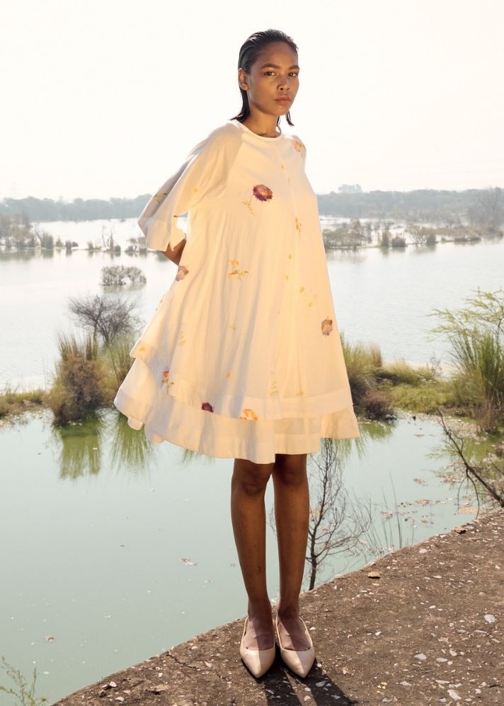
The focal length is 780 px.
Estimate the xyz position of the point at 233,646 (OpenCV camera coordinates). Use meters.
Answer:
(-0.04, 0.60, 1.61)

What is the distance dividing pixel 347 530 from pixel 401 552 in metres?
2.48

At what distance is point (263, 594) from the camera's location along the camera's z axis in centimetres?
152

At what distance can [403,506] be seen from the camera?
4.96 m

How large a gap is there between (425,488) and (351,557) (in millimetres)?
1243

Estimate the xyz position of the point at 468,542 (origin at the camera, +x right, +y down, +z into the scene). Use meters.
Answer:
(0.59, 0.51, 2.12)

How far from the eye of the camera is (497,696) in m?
1.44

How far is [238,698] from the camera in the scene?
56.3 inches

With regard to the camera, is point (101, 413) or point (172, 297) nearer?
point (172, 297)

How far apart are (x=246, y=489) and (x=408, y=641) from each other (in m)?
0.51

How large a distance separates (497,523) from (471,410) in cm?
458

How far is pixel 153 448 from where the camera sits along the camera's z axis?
6438 mm

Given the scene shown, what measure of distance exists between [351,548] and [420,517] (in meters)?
0.64

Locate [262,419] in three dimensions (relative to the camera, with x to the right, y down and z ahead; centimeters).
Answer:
(2, 12, 138)

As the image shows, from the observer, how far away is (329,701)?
142 centimetres

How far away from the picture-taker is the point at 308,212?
1487 mm

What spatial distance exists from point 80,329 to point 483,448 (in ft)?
13.9

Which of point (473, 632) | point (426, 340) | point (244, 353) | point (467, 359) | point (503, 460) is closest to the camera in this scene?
point (244, 353)

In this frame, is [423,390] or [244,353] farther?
[423,390]

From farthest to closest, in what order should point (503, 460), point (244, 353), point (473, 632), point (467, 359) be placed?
1. point (467, 359)
2. point (503, 460)
3. point (473, 632)
4. point (244, 353)

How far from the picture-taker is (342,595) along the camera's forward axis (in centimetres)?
183

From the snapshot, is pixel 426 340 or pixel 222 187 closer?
pixel 222 187

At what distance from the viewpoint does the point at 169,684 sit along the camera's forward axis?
1.49 m
